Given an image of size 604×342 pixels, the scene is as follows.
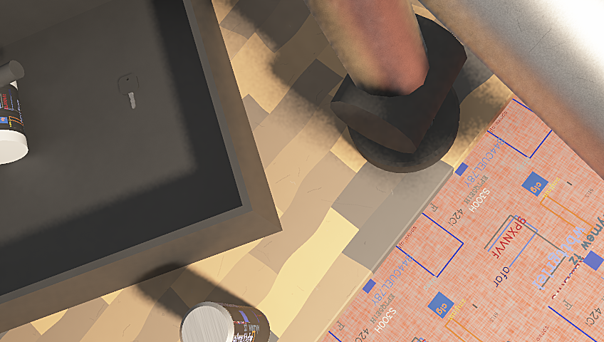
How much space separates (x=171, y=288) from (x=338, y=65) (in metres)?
0.34

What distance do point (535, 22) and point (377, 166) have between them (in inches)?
17.36

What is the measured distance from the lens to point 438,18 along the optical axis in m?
0.27

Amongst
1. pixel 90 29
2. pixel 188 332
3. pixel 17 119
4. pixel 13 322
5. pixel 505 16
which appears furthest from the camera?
pixel 90 29

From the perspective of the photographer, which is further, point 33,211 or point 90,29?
point 90,29

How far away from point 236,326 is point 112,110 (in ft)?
1.22

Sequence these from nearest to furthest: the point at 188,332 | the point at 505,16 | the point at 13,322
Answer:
the point at 505,16 → the point at 188,332 → the point at 13,322

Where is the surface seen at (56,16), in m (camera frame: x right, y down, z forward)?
(-0.341, -0.214, 0.814)

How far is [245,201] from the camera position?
22.59 inches

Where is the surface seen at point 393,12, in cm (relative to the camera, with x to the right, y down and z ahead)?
(6.7, -11.7, 43.2)

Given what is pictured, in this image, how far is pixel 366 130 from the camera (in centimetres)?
59.3

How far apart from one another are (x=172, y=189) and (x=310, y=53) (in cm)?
24.0

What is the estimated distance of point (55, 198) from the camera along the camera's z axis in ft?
2.48

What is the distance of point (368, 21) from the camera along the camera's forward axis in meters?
0.42

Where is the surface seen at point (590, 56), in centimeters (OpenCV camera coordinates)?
(11.2, -4.4, 22.8)

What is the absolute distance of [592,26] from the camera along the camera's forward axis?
225 millimetres

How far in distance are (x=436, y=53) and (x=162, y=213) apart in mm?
380

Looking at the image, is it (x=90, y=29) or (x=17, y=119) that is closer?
(x=17, y=119)

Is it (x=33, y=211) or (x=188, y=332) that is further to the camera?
(x=33, y=211)

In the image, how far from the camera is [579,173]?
1313mm

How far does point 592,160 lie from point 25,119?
739mm

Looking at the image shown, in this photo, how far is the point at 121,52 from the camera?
79.2 centimetres

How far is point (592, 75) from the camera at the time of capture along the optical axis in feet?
0.76
